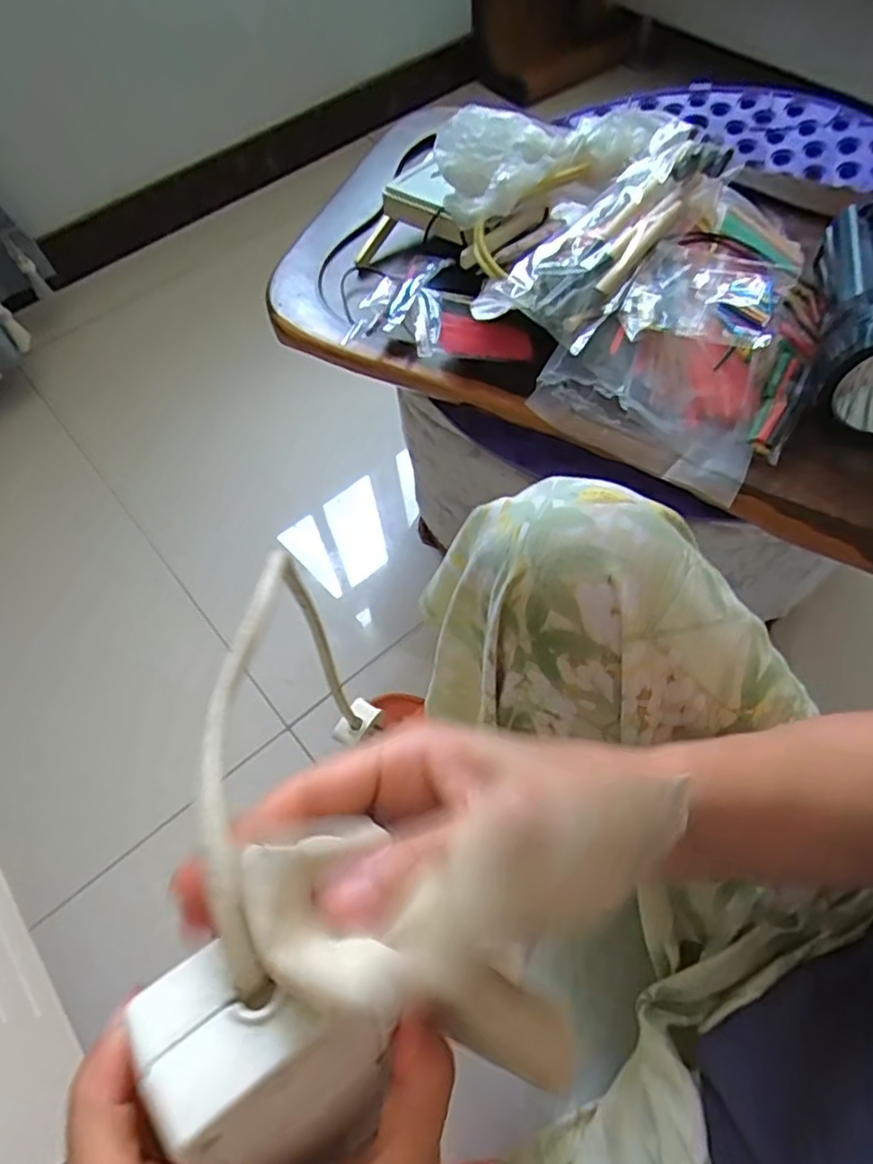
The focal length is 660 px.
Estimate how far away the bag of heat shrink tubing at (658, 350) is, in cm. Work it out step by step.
Edge pixels: (746, 237), (641, 471)
Physical size ≈ 19.9 cm
Size in the image = √((746 − 641)² + (471 − 237)²) = 256 px
Depth = focal length × physical size ÷ size in the image = 660 × 19.9 ÷ 256 = 51.3 cm
